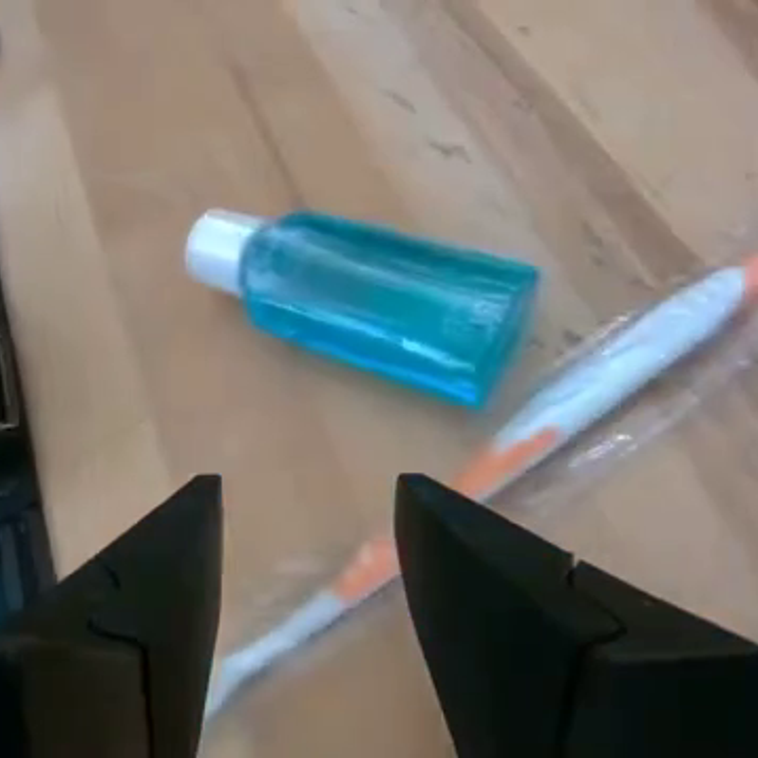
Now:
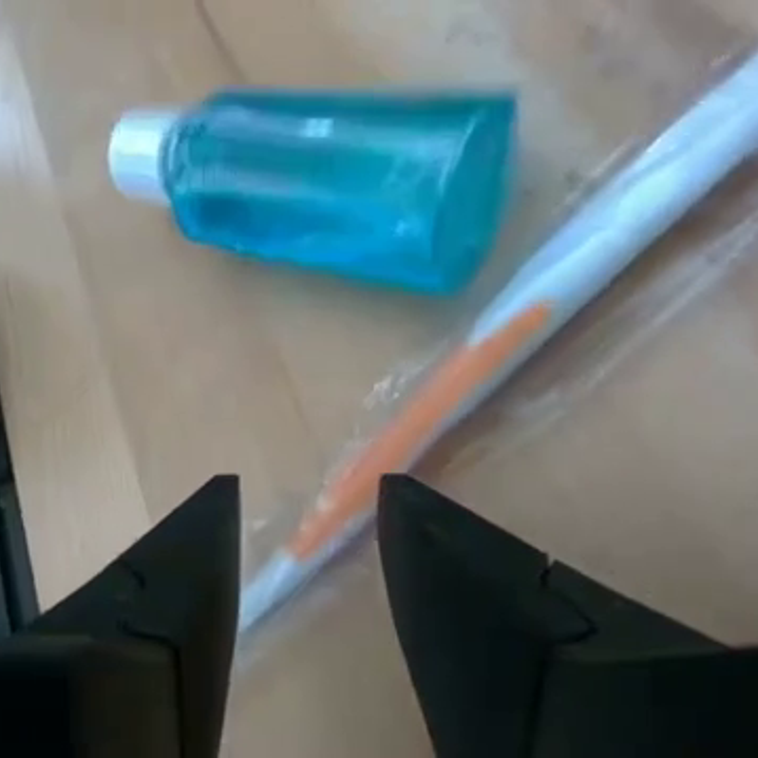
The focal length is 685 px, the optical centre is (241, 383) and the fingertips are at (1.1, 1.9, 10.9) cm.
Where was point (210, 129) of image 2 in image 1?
[293, 249]
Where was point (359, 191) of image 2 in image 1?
[424, 323]
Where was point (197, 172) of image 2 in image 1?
[279, 280]
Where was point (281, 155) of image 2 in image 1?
[358, 282]
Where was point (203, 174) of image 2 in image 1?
[284, 283]
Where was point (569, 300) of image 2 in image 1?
[571, 429]
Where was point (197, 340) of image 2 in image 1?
[248, 411]
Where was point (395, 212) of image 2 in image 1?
[451, 344]
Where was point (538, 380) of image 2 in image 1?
[541, 480]
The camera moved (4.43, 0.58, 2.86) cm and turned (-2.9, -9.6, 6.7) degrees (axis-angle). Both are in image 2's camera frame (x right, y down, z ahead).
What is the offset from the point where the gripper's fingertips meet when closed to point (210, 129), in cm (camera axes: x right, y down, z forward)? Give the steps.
Same point in image 1: (293, 249)
Lens distortion: small
Corrected for the turn = (293, 249) rotated by (2.9, 9.6, -6.7) degrees = (393, 196)
Parallax in x = 393 - 210 = 183 px
Pixels from centre = 393 - 241 = 152 px
Depth = (focal length * move right - pixels from centre * move ahead) / parallax = (685 * 4.43 - 152 * 2.86) / 183 = (3034.55 - 434.72) / 183 = 2599.83 / 183 = 14.2 cm
Right of the camera = (x - centre x) * depth / focal length = (210 - 241) * 14.2 / 685 = -0.6 cm
Down from the camera = (y - centre y) * depth / focal length = (129 - 383) * 14.2 / 685 = -5.3 cm
From the fingertips = (right, down, depth) - fingertips = (-0.6, -5.3, 14.2) - (1.1, 1.9, 10.9) = (-1.7, -7.2, 3.3) cm
If I closed now, would that point be between the fingertips? no
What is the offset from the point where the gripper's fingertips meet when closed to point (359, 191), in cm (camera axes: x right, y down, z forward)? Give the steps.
Same point in image 1: (424, 323)
Lens distortion: small
Corrected for the turn = (424, 323) rotated by (2.9, 9.6, -6.7) degrees = (544, 254)
Parallax in x = 544 - 359 = 185 px
Pixels from centre = 544 - 241 = 303 px
Depth = (focal length * move right - pixels from centre * move ahead) / parallax = (685 * 4.43 - 303 * 2.86) / 185 = (3034.55 - 866.58) / 185 = 2167.97 / 185 = 11.7 cm
Right of the camera = (x - centre x) * depth / focal length = (359 - 241) * 11.7 / 685 = 2.0 cm
Down from the camera = (y - centre y) * depth / focal length = (191 - 383) * 11.7 / 685 = -3.3 cm
From the fingertips = (right, down, depth) - fingertips = (2.0, -3.3, 11.7) - (1.1, 1.9, 10.9) = (0.9, -5.2, 0.8) cm
If I closed now, would that point be between the fingertips? no
